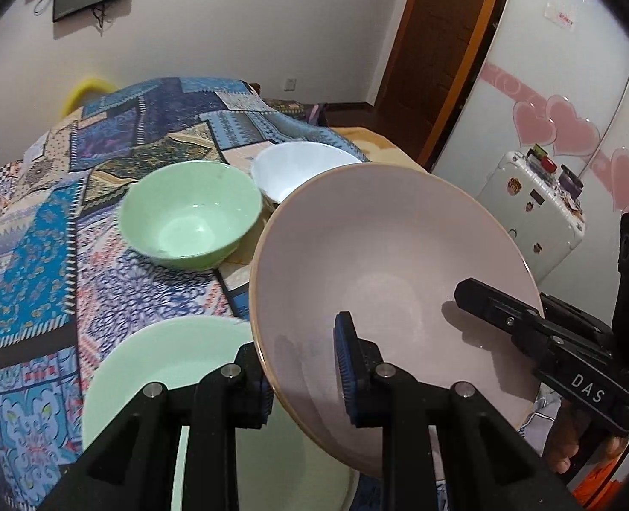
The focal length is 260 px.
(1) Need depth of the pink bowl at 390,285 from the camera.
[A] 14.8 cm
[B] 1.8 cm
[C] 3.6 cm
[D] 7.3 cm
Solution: A
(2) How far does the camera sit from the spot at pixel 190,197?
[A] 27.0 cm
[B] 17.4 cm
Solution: A
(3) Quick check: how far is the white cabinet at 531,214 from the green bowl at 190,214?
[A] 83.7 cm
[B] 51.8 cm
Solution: A
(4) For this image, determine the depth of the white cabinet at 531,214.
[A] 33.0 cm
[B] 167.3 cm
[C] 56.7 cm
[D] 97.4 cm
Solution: C
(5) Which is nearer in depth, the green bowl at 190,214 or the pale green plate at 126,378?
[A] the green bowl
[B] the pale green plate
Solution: B
